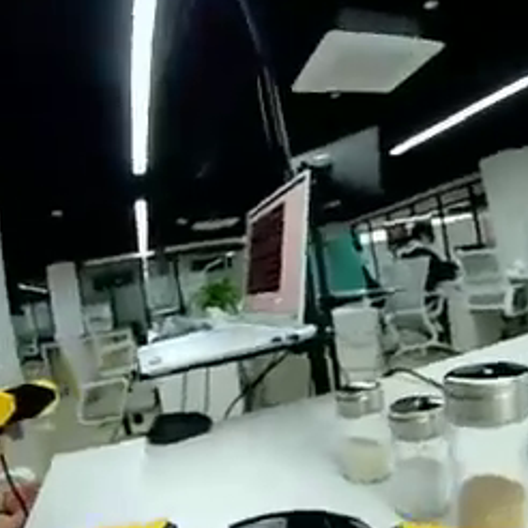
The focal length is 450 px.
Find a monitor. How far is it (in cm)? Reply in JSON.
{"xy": [275, 237], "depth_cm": 80.0}
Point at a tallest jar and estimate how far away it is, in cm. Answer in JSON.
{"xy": [490, 404], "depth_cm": 22.9}
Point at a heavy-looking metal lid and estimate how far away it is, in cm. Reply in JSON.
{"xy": [413, 415], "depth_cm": 31.2}
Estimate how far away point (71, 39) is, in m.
2.308
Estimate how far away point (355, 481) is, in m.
0.406
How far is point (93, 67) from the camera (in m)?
2.710
